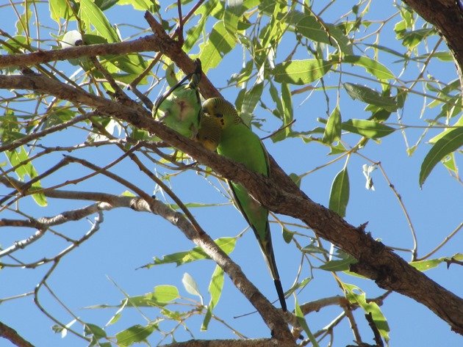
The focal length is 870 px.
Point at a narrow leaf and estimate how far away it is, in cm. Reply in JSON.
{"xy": [214, 295], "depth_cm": 70.0}
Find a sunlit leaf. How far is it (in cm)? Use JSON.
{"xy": [193, 254], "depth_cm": 71.6}
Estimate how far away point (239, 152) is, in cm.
70.9
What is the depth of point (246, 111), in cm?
66.3
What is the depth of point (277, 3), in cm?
65.5
